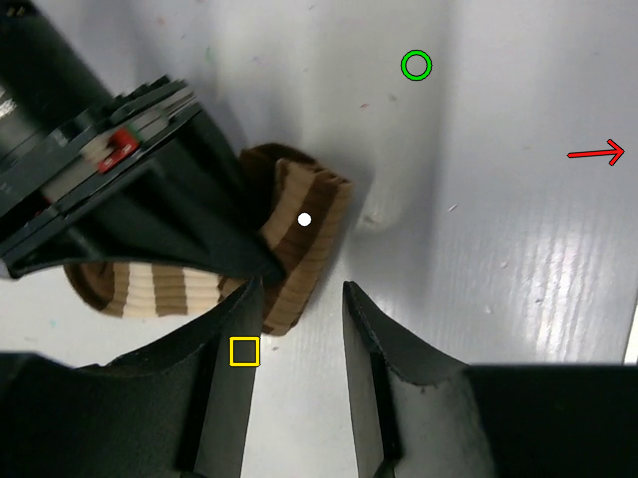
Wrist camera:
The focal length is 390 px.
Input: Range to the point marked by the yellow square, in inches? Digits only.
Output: 4.4
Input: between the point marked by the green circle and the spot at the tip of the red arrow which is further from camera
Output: point marked by the green circle
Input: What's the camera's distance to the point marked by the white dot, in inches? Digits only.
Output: 6.8
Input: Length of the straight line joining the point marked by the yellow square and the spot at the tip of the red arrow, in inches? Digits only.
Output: 6.5
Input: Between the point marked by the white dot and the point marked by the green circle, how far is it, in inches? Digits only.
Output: 3.5
